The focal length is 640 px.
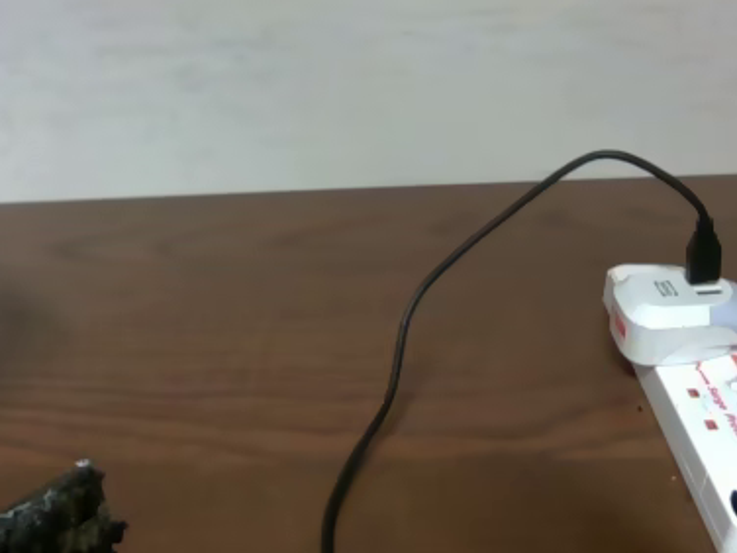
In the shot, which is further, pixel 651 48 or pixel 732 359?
pixel 651 48

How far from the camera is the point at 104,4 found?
22.20 inches

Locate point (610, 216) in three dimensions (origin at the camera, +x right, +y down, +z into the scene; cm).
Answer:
(20.9, -5.2, 53.6)

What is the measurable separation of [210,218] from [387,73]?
0.685ft

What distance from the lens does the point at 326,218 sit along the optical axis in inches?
22.81

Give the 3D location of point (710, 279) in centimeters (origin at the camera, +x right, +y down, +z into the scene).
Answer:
(18.3, 0.2, 32.8)

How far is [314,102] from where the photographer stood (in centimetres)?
59.2

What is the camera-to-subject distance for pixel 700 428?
28.8 centimetres

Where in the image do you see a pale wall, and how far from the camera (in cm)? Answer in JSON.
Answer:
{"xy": [279, 51], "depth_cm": 57.2}

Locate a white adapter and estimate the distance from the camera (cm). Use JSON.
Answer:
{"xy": [681, 306], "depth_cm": 31.5}

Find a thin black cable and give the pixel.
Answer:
[408,316]

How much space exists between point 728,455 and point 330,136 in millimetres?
443

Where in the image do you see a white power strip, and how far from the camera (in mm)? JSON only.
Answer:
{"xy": [720, 422], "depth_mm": 290}

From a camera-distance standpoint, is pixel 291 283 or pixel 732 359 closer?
pixel 732 359

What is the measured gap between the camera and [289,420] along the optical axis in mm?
357

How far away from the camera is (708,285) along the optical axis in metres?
0.33

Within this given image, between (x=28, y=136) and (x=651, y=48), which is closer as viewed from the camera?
(x=651, y=48)

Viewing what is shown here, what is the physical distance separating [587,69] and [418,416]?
0.37m

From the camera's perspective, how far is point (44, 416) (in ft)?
1.25

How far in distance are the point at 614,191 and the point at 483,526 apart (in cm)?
39.3

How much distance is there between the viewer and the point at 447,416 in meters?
0.35
